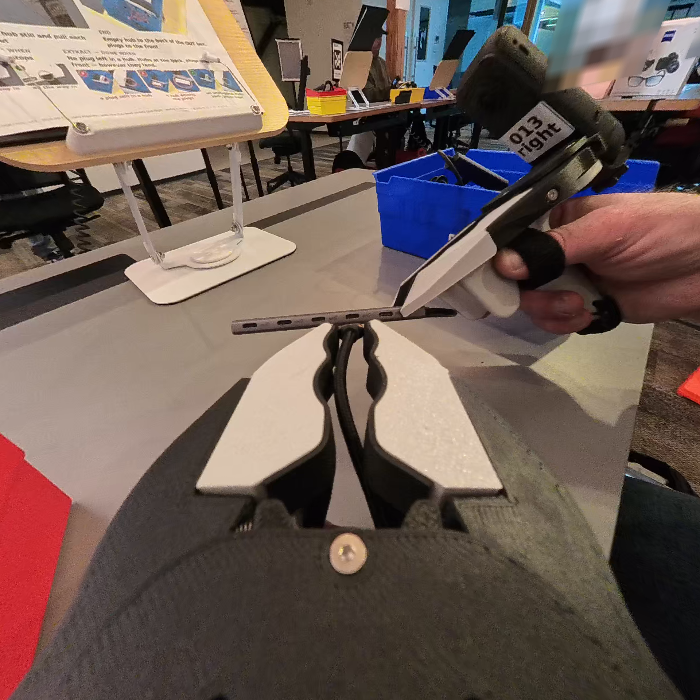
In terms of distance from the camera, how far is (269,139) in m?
2.830

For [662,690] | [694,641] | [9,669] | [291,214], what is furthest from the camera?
[291,214]

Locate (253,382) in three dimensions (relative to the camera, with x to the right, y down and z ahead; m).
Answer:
(-0.030, 0.010, 0.092)

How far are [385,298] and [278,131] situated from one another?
28.7 cm

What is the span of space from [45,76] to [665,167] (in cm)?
268.3

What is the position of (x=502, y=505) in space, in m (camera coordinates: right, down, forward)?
(0.031, 0.032, 0.060)

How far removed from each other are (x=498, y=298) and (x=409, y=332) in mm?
127

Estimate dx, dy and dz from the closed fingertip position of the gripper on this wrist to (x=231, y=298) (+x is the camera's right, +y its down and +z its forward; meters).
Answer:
(-0.153, -0.056, 0.234)

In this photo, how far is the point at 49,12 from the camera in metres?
0.291

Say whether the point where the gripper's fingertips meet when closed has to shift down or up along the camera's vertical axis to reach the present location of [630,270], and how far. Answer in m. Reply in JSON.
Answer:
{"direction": "up", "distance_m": 0.036}

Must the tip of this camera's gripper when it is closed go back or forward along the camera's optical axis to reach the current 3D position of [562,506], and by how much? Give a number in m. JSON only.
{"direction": "back", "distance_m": 0.083}

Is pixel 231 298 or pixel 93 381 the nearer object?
pixel 93 381

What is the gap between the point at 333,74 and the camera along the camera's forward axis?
10.066 feet

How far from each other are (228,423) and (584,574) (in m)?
0.080

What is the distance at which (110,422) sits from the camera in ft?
0.795

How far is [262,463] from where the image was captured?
0.222 ft

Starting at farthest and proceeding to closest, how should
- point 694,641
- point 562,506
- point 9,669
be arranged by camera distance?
point 694,641 → point 9,669 → point 562,506

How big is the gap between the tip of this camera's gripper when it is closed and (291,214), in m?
0.554

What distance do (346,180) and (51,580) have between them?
2.869 feet

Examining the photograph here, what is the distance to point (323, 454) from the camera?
7.1cm

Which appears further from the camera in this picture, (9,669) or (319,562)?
(9,669)

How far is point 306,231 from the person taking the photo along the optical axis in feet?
1.750

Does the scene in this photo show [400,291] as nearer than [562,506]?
No

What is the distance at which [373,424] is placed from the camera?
0.077 m

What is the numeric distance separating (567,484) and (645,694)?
0.598 feet

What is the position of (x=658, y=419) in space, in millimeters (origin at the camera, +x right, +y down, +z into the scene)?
(1047, 237, 995)

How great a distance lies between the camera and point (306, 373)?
0.095 metres
